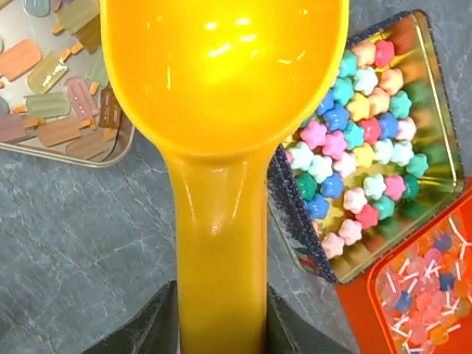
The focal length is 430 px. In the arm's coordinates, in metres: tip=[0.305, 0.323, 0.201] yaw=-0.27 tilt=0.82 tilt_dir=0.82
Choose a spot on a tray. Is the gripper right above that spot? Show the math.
Tray: pixel (12, 22)
Where the gripper would land: (109, 231)
Offset right in the picture ≈ -0.054 m
Offset up in the picture ≈ 0.136 m
Picture right, in the arm's axes = (cos(yaw), sin(yaw)) = (cos(-0.27), sin(-0.27)) = (0.964, -0.267)
Picture up, in the arm's axes = (-sin(yaw), cos(yaw)) = (0.267, 0.964)
Move = offset right × picture right + offset up × picture up = -0.054 × (0.964, -0.267) + 0.136 × (0.267, 0.964) = (-0.016, 0.146) m
New position = tip + move = (0.305, 0.323) + (-0.016, 0.146) = (0.289, 0.469) m
Length of the move = √((-0.016)² + 0.146²) = 0.147 m
Lined up (within 0.02 m)? 0.147 ≥ 0.02, so no
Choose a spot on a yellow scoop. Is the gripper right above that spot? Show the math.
Yellow scoop: pixel (219, 63)
Where the gripper would land: (109, 231)
Offset right in the picture ≈ -0.014 m, after correcting for the viewing angle (in raw pixels, the point is right of the landing spot)
Offset up in the picture ≈ 0.070 m
Picture right, in the arm's axes = (cos(yaw), sin(yaw)) = (cos(-0.27), sin(-0.27)) = (0.964, -0.267)
Picture up, in the arm's axes = (-sin(yaw), cos(yaw)) = (0.267, 0.964)
Move = offset right × picture right + offset up × picture up = -0.014 × (0.964, -0.267) + 0.070 × (0.267, 0.964) = (0.005, 0.071) m
New position = tip + move = (0.305, 0.323) + (0.005, 0.071) = (0.310, 0.394) m
Length of the move = √(0.005² + 0.071²) = 0.071 m
Lined up (within 0.02 m)? 0.071 ≥ 0.02, so no
